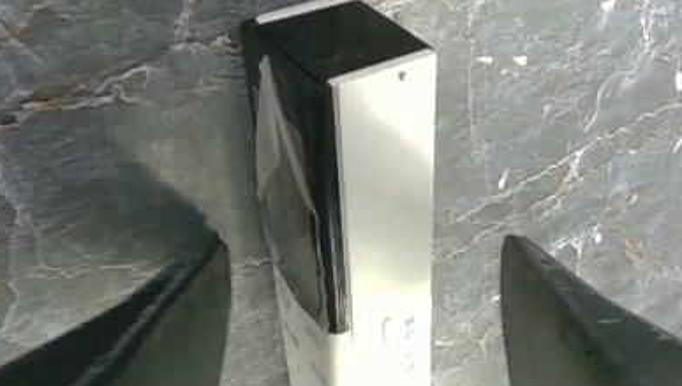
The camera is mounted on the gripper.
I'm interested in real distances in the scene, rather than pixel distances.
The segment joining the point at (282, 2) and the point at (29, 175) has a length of 5.0 cm.
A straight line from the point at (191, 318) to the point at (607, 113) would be 12.4 cm long.
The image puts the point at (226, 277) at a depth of 14.6 cm.
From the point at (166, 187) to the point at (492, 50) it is 7.4 cm.
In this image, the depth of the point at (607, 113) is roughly 19.2 cm.
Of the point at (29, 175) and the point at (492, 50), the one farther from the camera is the point at (492, 50).
